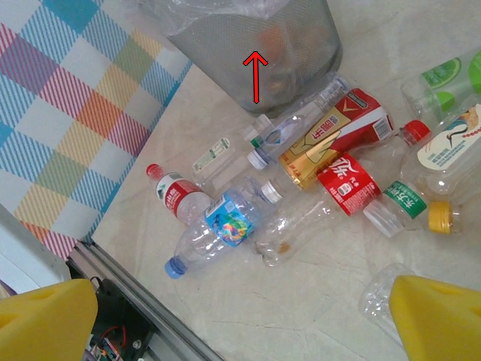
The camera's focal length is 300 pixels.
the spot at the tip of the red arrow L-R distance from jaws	Right by 0.9 inches.
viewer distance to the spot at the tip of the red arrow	16.2 inches.
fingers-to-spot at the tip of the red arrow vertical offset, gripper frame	Up by 2.0 inches.
